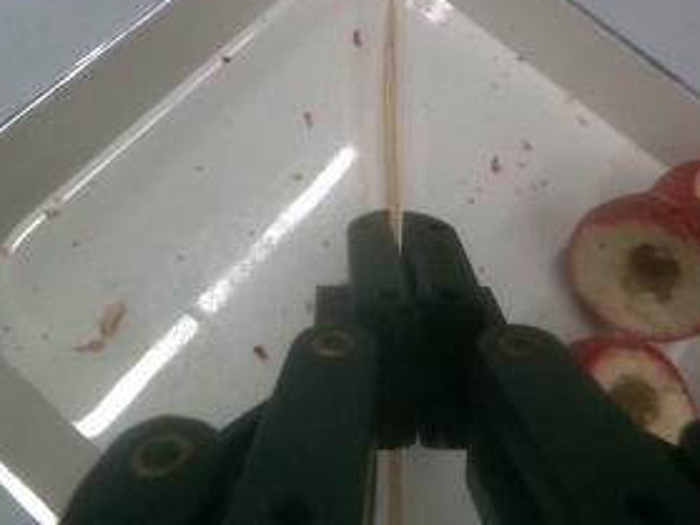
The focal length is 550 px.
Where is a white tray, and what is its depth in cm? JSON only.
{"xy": [164, 192], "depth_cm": 11.9}
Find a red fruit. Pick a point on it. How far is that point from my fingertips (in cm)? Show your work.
Where the fingertips would meet: at (390, 259), depth ~ 11.4 cm
Red fruit: at (658, 265), depth ~ 10.7 cm
Forward = object depth - fingertip depth = 10.7 - 11.4 = -0.7 cm
Right of the fingertips ~ 5.3 cm
Down from the fingertips ~ 0.1 cm
Distance = sqrt(forward**2 + right**2 + down**2) = sqrt((-0.7)**2 + 5.3**2 + 0.1**2) = 5.3 cm
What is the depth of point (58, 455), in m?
0.094
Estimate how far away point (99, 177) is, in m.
0.118
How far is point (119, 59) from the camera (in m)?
0.113
